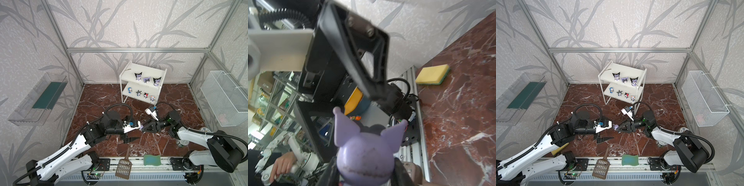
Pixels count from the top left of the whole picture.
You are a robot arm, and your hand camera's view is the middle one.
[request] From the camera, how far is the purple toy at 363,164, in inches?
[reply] That's 2.9 inches.
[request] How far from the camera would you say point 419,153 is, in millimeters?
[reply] Maybe 365 millimeters.
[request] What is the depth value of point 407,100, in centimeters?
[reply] It's 51.9 centimeters away.
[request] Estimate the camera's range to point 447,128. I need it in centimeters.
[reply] Close to 34.6 centimeters.
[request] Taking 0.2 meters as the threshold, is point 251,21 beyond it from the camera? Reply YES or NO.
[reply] NO
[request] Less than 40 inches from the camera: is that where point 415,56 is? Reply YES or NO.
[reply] YES
